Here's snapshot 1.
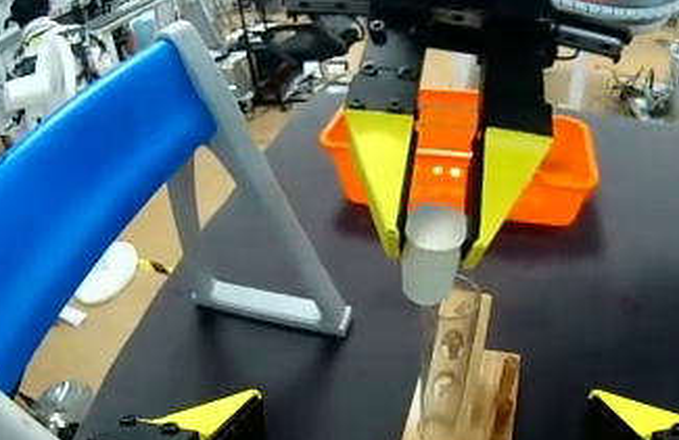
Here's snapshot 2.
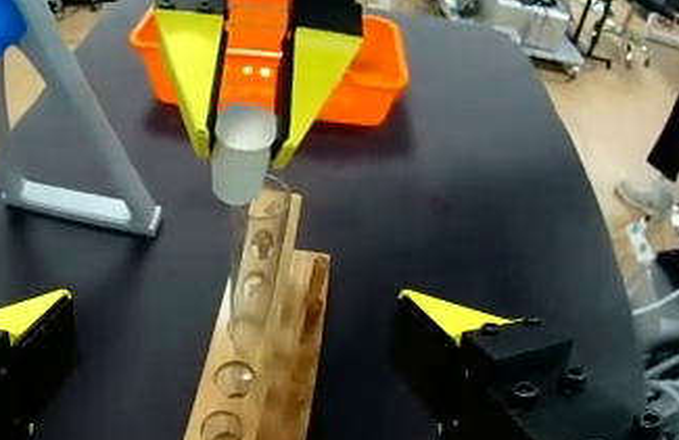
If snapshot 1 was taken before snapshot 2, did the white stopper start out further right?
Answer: yes
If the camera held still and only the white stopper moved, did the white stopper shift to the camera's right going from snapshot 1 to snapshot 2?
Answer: no
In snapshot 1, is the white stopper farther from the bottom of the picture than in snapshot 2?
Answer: no
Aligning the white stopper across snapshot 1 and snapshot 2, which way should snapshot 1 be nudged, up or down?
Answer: up
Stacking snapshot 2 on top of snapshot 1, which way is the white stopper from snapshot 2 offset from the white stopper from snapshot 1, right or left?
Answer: left
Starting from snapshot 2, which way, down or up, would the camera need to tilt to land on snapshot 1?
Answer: up
